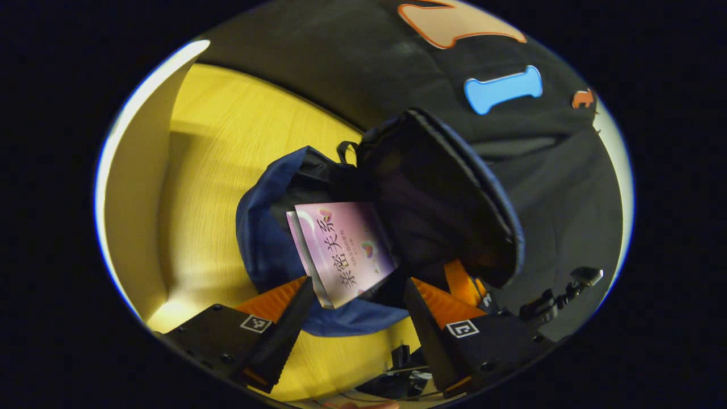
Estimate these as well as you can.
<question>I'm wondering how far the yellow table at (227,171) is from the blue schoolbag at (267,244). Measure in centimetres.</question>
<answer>Approx. 13.7 cm.</answer>
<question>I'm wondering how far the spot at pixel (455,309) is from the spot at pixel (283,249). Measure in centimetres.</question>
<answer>Approx. 20.8 cm.</answer>
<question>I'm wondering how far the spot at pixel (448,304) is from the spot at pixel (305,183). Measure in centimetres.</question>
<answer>Approx. 24.6 cm.</answer>
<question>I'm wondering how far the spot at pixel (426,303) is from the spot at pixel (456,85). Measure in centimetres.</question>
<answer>Approx. 35.7 cm.</answer>
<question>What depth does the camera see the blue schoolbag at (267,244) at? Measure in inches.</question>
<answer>Approx. 8.0 in.</answer>
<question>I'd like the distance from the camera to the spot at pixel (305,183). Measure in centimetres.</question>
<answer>Approx. 25.9 cm.</answer>
